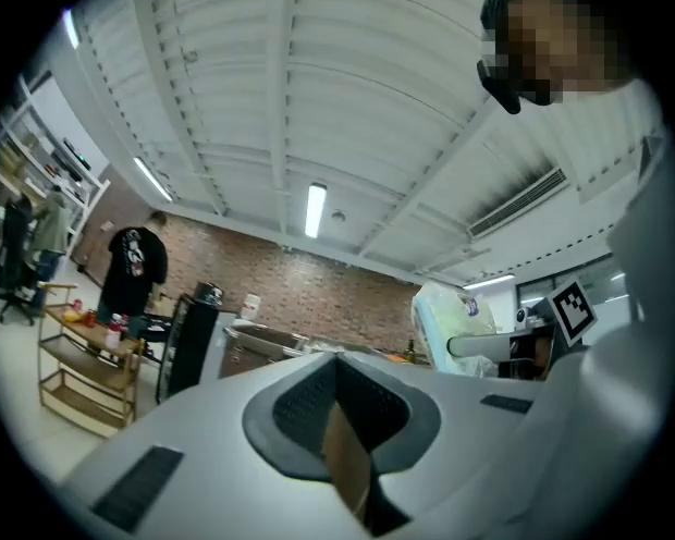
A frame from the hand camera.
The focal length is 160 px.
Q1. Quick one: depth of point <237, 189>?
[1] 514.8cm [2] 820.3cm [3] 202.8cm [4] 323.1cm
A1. [4] 323.1cm

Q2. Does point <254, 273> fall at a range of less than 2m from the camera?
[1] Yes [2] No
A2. [2] No

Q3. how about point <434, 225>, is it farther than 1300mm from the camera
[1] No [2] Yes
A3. [2] Yes

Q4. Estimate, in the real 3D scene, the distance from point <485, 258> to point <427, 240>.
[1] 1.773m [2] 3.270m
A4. [1] 1.773m

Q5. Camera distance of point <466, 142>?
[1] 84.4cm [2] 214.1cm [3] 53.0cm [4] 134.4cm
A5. [4] 134.4cm

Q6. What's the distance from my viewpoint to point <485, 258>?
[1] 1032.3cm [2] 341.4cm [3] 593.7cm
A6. [2] 341.4cm

